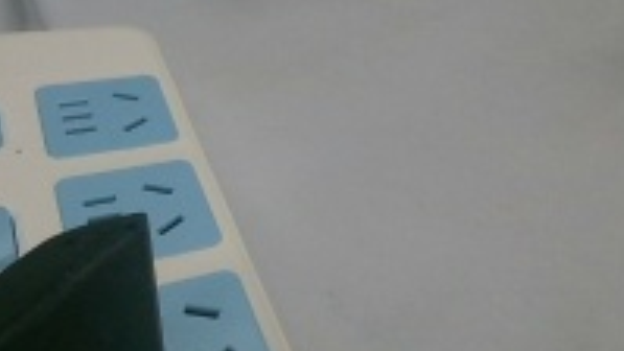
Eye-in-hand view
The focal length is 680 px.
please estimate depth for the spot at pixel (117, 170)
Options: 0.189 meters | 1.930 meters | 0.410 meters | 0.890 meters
0.189 meters
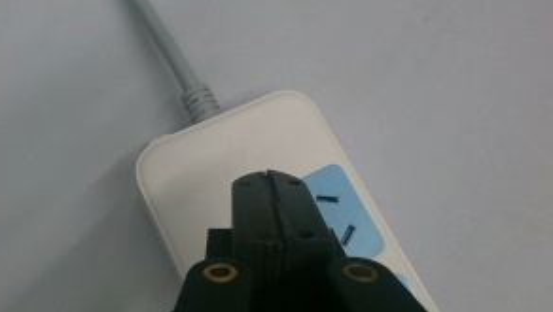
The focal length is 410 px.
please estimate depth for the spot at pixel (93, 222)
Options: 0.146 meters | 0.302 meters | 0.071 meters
0.146 meters
